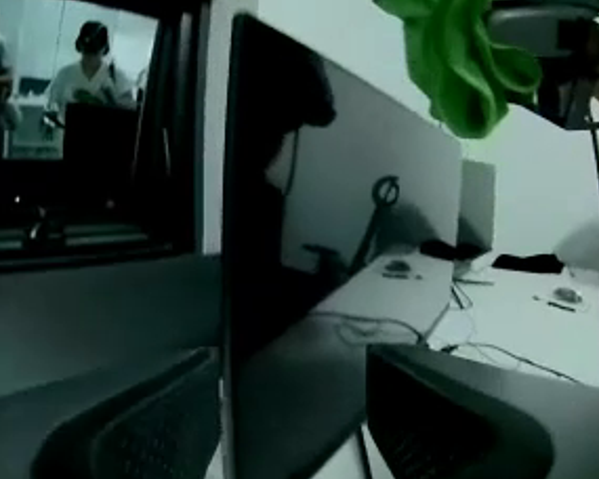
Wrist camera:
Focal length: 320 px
Where along the depth axis is the surface at (465, 95), counting from the camera?
A: 6.1 inches B: 4.1 inches C: 9.1 inches D: 2.7 inches
A
How far away does the surface at (515, 276) sit from the point where this was shot?
A: 24.0 inches B: 49.5 inches
B
Measured from the camera, is the surface at (162, 93) farther than the surface at (270, 419)?
A: No B: Yes
B
What distance is the surface at (213, 223) from the camera at?
A: 32.7 inches B: 50.9 inches C: 21.0 inches D: 13.5 inches
A
How far is the surface at (200, 162) from where the picture was taken?
A: 48.6 inches B: 32.7 inches
B
What's the distance between the surface at (270, 419) and the surface at (200, 162)?
A: 58.4 inches B: 29.4 inches C: 41.4 inches
B
Estimate depth: the surface at (152, 85).
A: 71.0 inches B: 147.8 inches C: 34.1 inches
C
